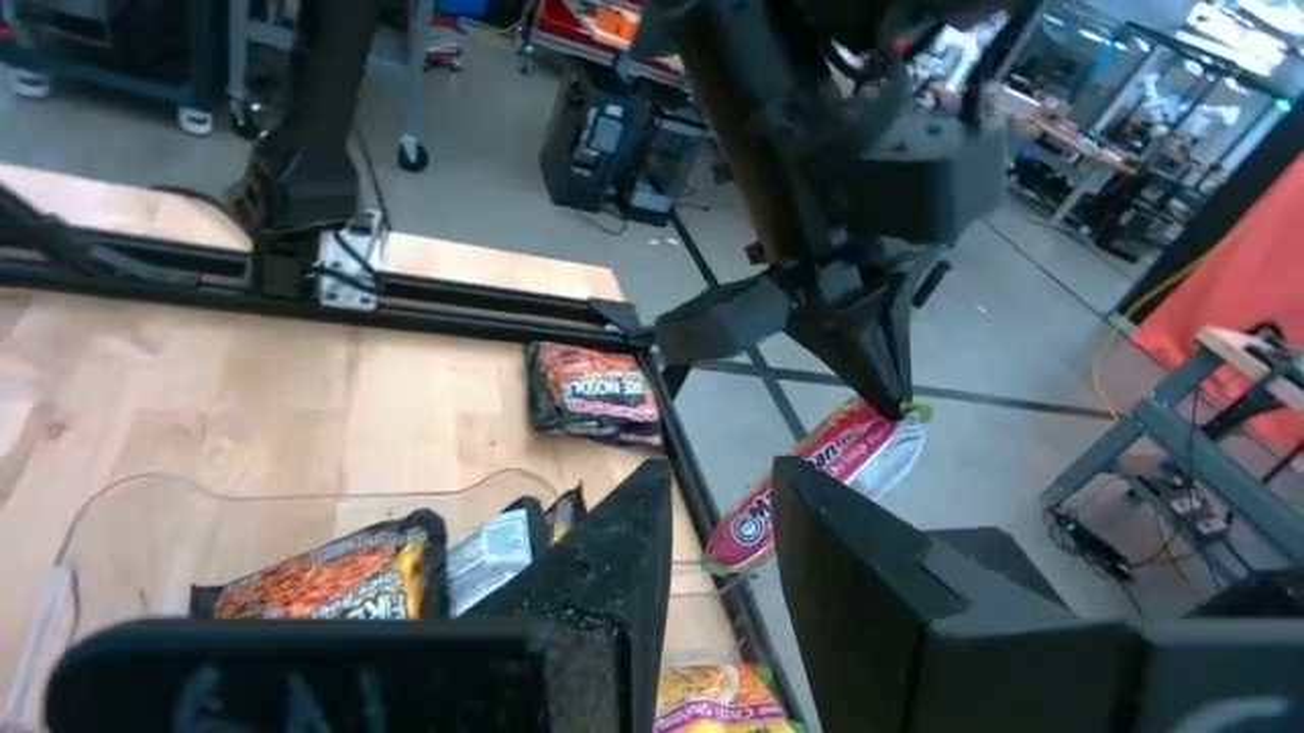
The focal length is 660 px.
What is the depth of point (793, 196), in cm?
27.1
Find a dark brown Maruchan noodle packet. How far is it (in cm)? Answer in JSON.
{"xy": [591, 389], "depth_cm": 64.8}
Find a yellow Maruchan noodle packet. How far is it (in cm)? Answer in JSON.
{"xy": [714, 695], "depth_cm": 43.5}
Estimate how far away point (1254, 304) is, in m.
3.618
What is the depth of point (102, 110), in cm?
218.8
